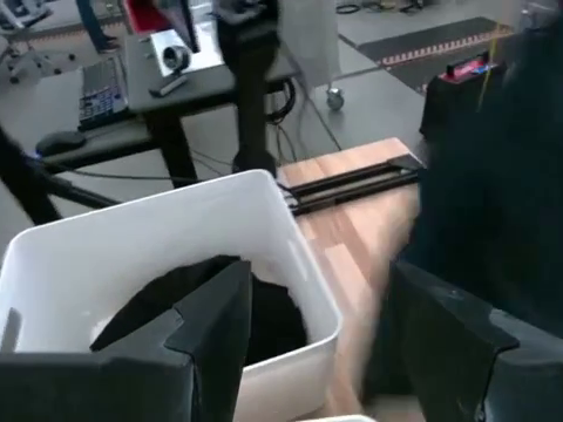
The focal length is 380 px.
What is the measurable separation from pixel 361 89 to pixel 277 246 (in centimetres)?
280.7

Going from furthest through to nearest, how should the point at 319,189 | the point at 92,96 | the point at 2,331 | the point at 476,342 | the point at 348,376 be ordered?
the point at 92,96, the point at 319,189, the point at 348,376, the point at 2,331, the point at 476,342

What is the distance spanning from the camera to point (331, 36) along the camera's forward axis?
2486 millimetres

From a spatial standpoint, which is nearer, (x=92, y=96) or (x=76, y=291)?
(x=76, y=291)

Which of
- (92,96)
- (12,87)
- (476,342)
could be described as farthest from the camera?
(12,87)

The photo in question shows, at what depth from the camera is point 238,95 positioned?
0.554 meters

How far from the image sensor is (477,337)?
0.062 meters

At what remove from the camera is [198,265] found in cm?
57.2

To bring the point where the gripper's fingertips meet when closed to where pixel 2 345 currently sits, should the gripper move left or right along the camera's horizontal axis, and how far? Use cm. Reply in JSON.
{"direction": "left", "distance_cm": 32.4}

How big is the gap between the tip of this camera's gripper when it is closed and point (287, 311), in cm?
44.9

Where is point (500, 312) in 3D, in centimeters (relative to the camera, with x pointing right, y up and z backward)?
(4.1, -1.9, -7.1)

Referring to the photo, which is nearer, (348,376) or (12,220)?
(348,376)

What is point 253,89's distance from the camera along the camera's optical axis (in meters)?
0.554

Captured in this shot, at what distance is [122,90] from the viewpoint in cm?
110.4

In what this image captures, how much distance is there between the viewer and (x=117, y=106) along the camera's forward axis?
104.1 cm

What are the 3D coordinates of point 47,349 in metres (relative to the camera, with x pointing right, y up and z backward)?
(-0.314, -0.187, -0.499)

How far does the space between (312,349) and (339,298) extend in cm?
30.3

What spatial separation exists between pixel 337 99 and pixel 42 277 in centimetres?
262.2

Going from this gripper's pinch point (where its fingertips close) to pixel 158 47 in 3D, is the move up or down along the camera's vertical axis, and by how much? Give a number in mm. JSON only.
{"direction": "up", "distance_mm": 507}

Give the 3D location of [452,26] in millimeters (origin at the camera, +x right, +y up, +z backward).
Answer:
(1803, 1953, -3972)

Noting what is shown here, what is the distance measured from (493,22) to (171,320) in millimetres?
4885

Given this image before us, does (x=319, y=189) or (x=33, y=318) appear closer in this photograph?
(x=33, y=318)

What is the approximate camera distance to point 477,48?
3521 mm

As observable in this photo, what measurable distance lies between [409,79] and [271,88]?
2.533 m

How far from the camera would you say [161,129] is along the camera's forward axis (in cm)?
100.7

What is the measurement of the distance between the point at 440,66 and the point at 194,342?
3.776 metres

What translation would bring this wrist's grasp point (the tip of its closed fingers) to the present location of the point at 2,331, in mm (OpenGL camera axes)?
(-329, -118, -316)
